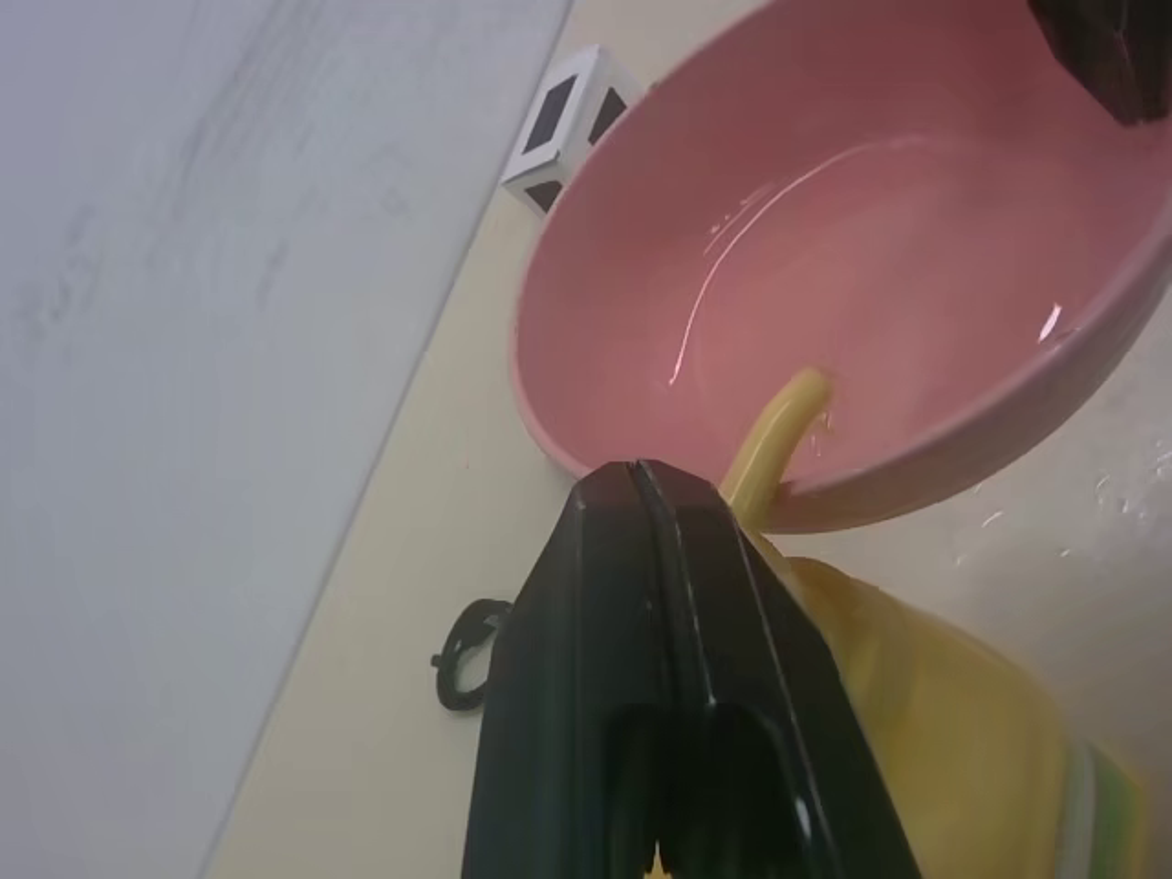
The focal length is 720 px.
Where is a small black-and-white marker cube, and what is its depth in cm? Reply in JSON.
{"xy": [572, 119], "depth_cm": 49.0}
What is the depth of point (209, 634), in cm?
54.6
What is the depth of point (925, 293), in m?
0.162
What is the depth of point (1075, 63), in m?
0.117
